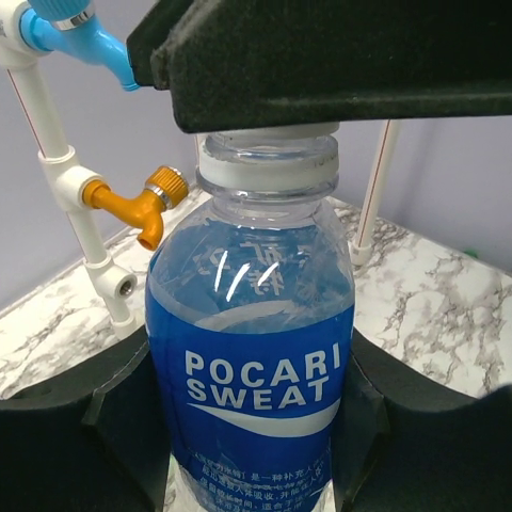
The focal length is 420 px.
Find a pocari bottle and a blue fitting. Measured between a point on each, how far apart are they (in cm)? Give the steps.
Pocari bottle: at (252, 292), depth ≈ 8.8 cm
Blue fitting: at (89, 43), depth ≈ 26.8 cm
Gap across the image ≈ 18.6 cm
Depth gap = 26.8 - 8.8 = 18.0 cm
Distance = √(gap across the image² + depth gap²) = √(18.6² + 18.0²) = 25.9 cm
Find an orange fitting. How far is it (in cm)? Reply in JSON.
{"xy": [166, 189], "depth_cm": 39.8}
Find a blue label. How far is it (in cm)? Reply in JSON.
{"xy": [252, 399], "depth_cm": 9.3}
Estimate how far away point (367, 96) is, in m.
0.069
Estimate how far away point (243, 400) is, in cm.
9.3
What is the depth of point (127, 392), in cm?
8.4
